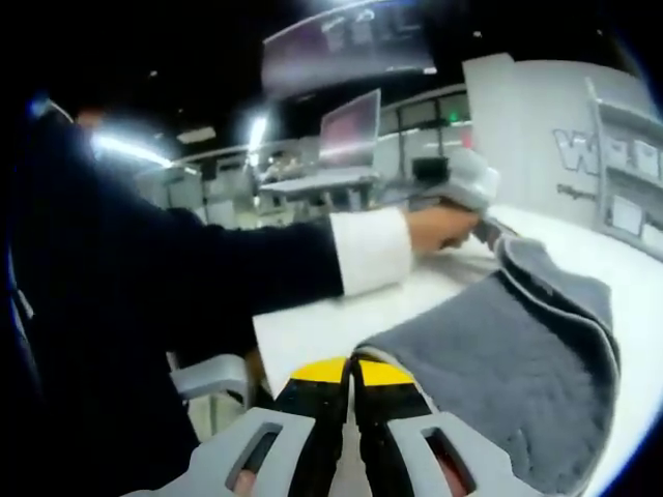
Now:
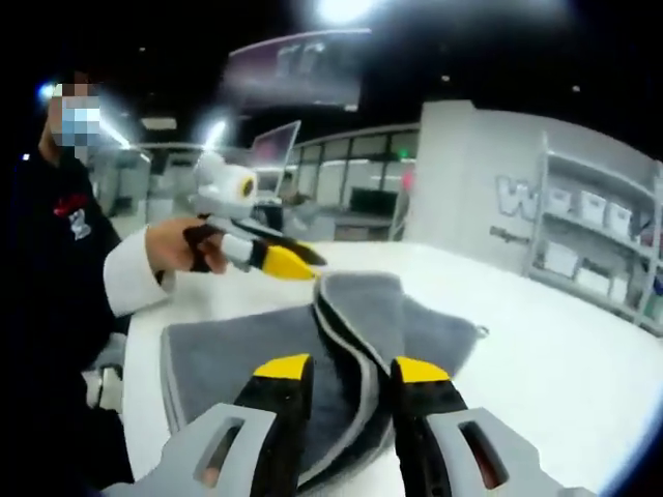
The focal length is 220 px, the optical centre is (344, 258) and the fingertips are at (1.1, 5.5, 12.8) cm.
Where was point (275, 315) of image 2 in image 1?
[478, 293]
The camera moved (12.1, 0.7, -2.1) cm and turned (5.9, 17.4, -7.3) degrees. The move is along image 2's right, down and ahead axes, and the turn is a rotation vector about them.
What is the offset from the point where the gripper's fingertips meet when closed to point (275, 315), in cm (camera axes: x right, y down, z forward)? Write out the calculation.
Match in image 1: (478, 293)
Lens distortion: too large to triangulate
Depth by eye ≈ 22.4 cm
Right of the camera ≈ -7.5 cm
Down from the camera ≈ 6.2 cm
From the fingertips = (right, down, depth) − fingertips = (-7.5, 6.2, 22.4) − (1.1, 5.5, 12.8) = (-8.6, 0.7, 9.6) cm
Between the fingers? no
